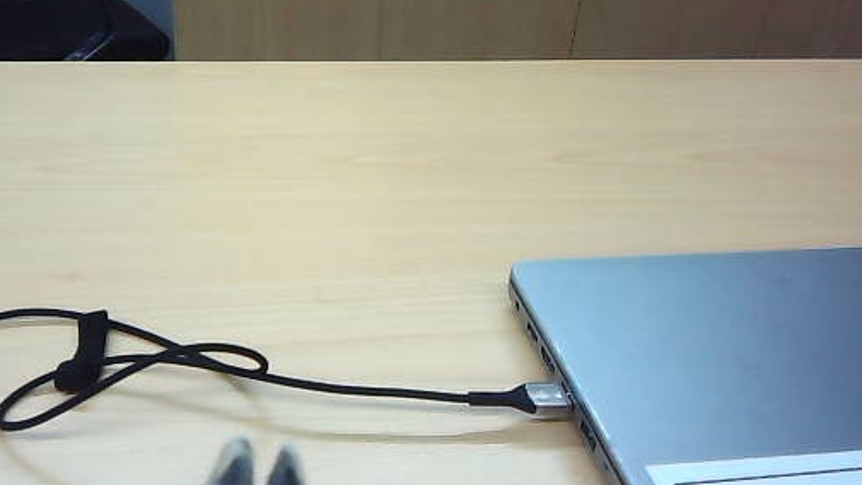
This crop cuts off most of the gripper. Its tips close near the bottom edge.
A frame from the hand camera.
What is the fingertip distance to the laptop?
A. 28.8 cm B. 19.3 cm

A.

